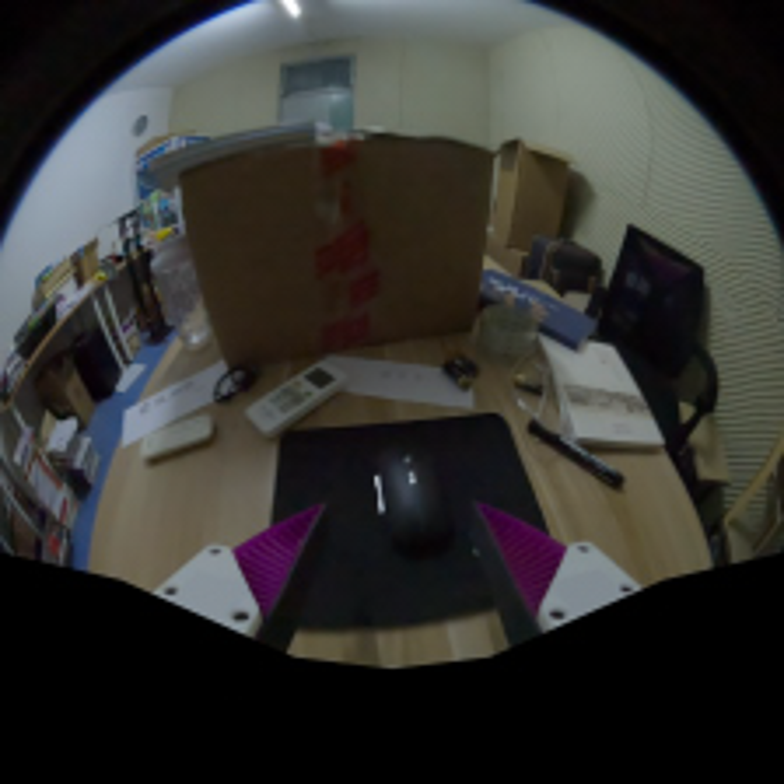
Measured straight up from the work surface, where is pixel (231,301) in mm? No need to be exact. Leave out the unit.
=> 116
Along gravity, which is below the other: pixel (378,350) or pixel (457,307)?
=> pixel (378,350)
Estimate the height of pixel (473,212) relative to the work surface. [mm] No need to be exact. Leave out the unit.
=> 206
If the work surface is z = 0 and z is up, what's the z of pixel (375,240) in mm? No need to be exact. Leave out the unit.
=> 169
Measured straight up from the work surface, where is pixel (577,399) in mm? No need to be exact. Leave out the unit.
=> 18
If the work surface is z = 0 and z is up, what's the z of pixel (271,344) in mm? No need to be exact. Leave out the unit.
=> 37
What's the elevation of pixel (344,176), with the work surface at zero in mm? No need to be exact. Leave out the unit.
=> 257
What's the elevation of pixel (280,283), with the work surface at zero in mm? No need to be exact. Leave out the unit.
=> 127
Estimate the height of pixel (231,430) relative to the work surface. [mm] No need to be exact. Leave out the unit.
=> 0
